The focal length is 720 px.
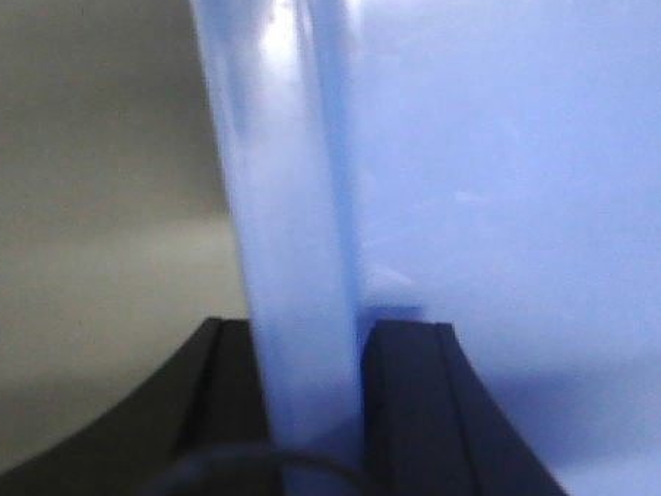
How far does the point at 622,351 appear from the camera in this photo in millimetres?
137

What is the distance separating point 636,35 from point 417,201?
4.4cm

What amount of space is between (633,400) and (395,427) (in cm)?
7.5

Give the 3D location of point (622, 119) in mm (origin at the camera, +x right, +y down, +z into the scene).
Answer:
(48, -21, 122)

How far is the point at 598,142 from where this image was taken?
123 millimetres

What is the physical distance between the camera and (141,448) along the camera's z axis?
76 millimetres

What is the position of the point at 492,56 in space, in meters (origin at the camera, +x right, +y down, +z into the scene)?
(0.026, -0.031, 0.118)

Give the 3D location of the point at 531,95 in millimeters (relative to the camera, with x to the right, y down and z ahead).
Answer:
(33, -25, 120)

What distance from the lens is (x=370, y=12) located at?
116mm

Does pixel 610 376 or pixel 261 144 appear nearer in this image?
pixel 261 144

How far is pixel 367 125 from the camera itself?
0.404ft

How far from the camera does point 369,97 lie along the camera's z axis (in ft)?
0.397

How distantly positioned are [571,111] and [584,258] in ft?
0.086

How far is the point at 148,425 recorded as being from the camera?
0.266ft

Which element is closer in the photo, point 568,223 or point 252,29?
point 252,29

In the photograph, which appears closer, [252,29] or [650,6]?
[252,29]

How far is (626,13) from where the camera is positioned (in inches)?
4.60

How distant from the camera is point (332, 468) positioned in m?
0.093

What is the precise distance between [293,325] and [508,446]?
0.092 feet

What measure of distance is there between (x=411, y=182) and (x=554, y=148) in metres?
0.024

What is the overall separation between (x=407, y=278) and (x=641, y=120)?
47mm
